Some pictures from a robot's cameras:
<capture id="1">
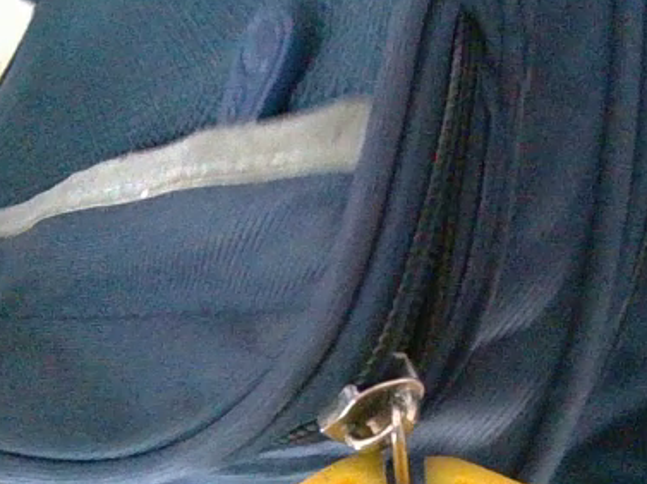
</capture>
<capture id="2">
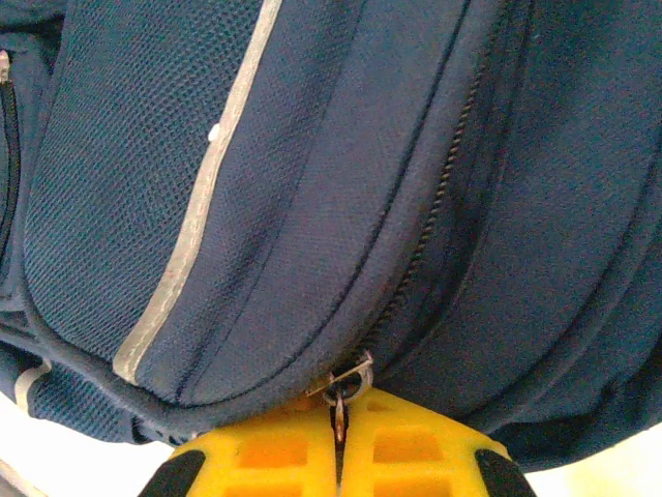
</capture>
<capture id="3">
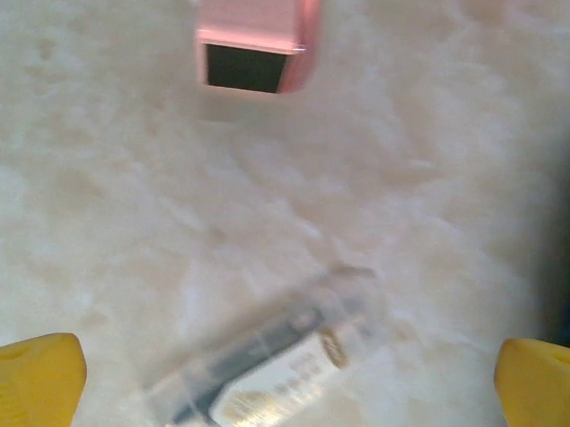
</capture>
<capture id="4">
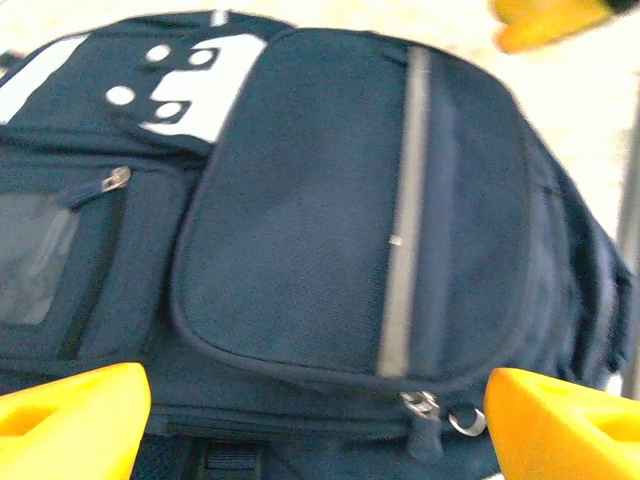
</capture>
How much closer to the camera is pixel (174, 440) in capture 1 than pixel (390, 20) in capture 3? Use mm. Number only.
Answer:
186
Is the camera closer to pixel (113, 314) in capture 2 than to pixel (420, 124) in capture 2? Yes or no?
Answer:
no
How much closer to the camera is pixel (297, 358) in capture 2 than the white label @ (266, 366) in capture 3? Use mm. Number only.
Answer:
136
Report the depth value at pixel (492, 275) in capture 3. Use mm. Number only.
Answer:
260
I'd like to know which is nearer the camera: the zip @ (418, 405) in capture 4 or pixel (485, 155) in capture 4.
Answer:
zip @ (418, 405) in capture 4
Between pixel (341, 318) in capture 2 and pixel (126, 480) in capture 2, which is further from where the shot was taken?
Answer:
pixel (126, 480) in capture 2
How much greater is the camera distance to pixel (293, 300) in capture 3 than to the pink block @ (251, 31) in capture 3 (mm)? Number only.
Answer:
37
